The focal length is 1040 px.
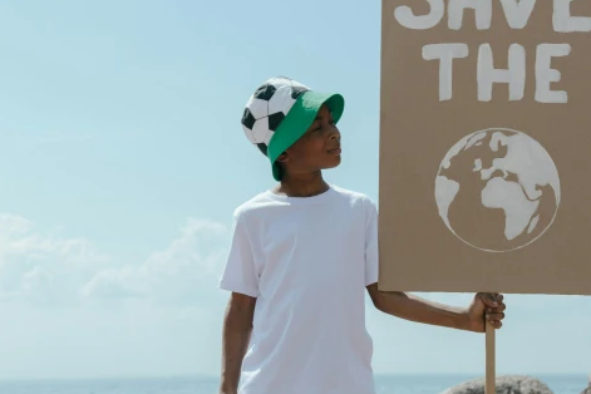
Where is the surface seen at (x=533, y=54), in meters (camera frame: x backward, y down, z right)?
(-3.17, -0.44, 0.74)

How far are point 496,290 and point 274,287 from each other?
678 mm

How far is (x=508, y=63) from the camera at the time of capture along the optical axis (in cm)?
318

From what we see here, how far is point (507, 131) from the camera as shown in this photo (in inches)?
125

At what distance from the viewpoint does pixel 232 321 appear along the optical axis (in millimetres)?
3269

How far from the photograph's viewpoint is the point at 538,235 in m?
3.15

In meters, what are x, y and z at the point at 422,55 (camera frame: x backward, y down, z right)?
(-3.22, -0.44, 0.40)

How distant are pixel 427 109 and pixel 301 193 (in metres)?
0.48

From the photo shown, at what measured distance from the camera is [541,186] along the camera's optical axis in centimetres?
315

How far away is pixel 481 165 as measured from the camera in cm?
317

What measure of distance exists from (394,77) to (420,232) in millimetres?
492

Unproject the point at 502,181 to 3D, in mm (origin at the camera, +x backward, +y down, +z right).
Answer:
(-3147, -48, 634)

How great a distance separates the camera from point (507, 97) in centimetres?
317

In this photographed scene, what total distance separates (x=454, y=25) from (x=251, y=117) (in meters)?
0.71

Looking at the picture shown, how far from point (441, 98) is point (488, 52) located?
0.21 metres

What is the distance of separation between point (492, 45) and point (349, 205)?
26.3 inches

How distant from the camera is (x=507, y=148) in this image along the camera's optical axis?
3.16m

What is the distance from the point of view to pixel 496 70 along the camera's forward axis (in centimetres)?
318
